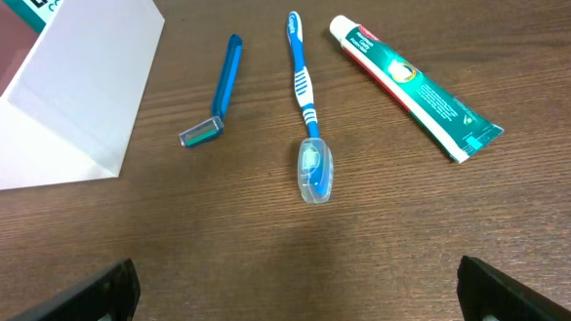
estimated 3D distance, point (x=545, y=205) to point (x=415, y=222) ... 7 cm
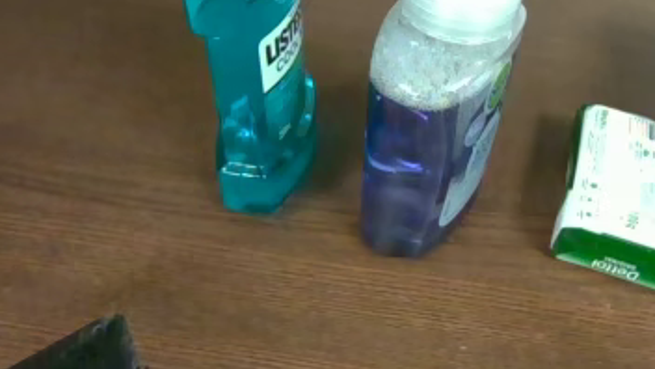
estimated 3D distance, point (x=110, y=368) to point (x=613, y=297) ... 23 cm
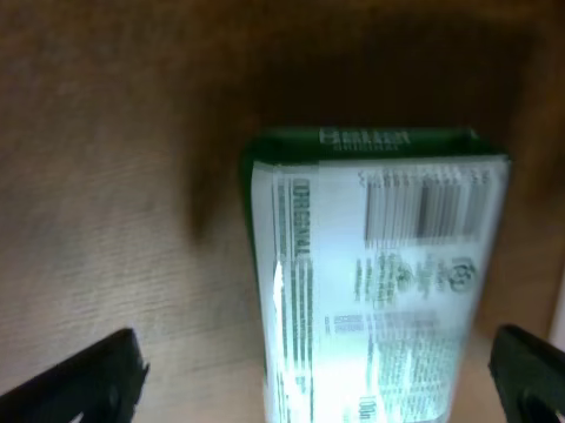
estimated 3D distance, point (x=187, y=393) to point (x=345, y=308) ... 9 cm
